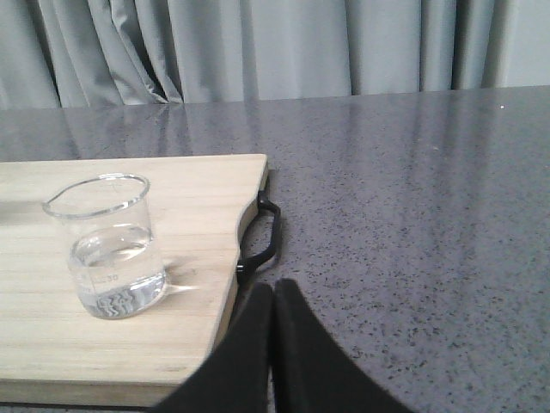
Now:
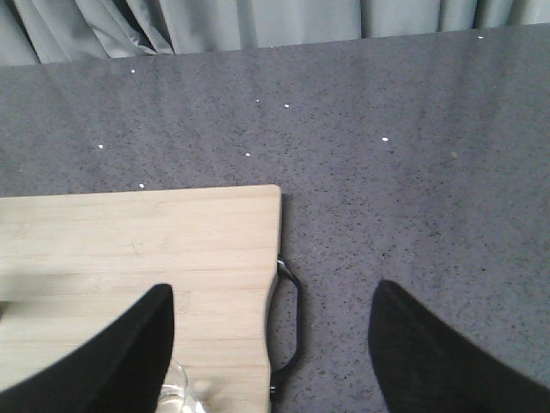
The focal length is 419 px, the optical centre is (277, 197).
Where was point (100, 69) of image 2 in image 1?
[114, 112]
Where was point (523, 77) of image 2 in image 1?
[497, 111]
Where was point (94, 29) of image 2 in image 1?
[116, 80]
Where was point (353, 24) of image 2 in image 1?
[343, 82]
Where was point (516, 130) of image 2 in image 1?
[493, 135]
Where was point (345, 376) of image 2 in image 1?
[320, 273]
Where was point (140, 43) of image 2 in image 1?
[154, 91]
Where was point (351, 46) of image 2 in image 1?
[342, 100]
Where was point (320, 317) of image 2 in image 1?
[298, 237]
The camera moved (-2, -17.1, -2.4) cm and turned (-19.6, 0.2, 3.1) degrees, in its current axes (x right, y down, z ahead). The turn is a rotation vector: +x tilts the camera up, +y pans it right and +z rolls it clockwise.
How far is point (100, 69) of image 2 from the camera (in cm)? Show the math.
In image 1: (114, 112)
Lens distortion: small
Without the rotation = (114, 112) rotated by (19.6, -0.2, -3.1) degrees = (80, -45)
Parallax in y = -45 - 69 = -114 px
Pixels from centre = -45 - 197 = -242 px
Depth = (focal length · move down - pixels from centre · move ahead) / parallax = (419 · (-17.1) - (-242) · (-2.4)) / (-114) = (-7164.9 - 580.8) / (-114) = -7745.7 / (-114) = 67.9 cm
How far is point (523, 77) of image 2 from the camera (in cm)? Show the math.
In image 1: (497, 111)
Lens distortion: small
Without the rotation = (497, 111) rotated by (19.6, -0.2, -3.1) degrees = (518, -71)
Parallax in y = -71 - 77 = -148 px
Pixels from centre = -71 - 197 = -268 px
Depth = (focal length · move down - pixels from centre · move ahead) / parallax = (419 · (-17.1) - (-268) · (-2.4)) / (-148) = (-7164.9 - 643.2) / (-148) = -7808.1 / (-148) = 52.8 cm
